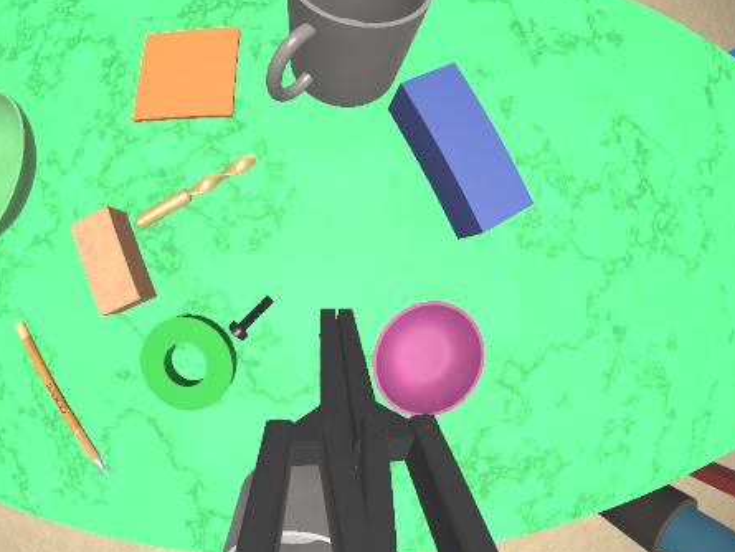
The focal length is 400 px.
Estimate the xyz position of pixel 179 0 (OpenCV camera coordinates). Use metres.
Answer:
(-0.159, -0.245, 0.268)

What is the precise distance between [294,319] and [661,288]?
0.368 meters

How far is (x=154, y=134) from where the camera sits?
267 millimetres

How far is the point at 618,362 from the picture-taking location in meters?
0.335

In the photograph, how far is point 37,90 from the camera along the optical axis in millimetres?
246

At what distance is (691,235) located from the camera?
356mm

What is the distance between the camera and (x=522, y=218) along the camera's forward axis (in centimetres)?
31.6

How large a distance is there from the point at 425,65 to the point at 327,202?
0.480 feet

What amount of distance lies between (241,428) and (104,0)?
407 millimetres

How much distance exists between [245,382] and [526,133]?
12.11 inches

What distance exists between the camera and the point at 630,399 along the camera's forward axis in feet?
1.113

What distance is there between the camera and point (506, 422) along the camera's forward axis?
31.4 centimetres

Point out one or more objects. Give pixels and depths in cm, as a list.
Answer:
- block [459,151]: 25.8 cm
- bowl [428,359]: 29.8 cm
- bolt [250,318]: 27.0 cm
- tile [187,75]: 26.5 cm
- box [113,261]: 23.0 cm

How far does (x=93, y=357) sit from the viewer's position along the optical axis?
25.9 centimetres

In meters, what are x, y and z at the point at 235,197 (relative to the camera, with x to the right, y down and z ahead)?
(-0.096, -0.058, 0.278)
